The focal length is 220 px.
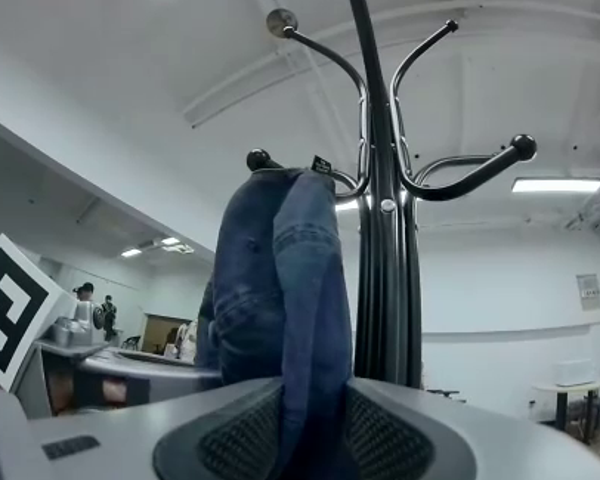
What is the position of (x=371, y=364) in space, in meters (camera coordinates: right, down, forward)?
(0.049, 0.085, 0.134)

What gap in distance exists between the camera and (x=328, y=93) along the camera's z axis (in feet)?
6.658

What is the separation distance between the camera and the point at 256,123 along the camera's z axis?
2.446 meters

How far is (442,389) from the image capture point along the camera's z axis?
2.234m

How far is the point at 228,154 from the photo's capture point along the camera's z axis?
114.18 inches

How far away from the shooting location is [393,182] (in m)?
0.196

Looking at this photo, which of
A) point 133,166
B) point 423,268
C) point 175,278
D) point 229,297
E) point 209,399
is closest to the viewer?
point 209,399

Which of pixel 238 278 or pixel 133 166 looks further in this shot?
pixel 133 166

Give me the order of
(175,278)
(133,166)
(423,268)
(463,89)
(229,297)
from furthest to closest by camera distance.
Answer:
(175,278) → (423,268) → (133,166) → (463,89) → (229,297)

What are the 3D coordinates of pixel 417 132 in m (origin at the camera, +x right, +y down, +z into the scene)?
(1.264, -1.225, 2.207)

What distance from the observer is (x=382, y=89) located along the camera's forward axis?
0.632 feet

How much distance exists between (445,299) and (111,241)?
667.7 centimetres

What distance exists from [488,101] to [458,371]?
10.567ft

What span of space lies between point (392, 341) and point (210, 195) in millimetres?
3195

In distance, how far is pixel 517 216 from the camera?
2495 millimetres

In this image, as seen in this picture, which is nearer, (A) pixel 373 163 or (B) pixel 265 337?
(B) pixel 265 337

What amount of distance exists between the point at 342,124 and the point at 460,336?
3074 millimetres

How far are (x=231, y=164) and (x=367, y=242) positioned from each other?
10.590 feet

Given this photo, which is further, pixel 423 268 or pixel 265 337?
pixel 423 268

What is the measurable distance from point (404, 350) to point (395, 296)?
0.041 m

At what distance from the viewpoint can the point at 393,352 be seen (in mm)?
133

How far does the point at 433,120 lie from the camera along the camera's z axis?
2.034 meters

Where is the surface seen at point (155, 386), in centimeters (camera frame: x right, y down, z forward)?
(-8.2, 7.8, 9.7)
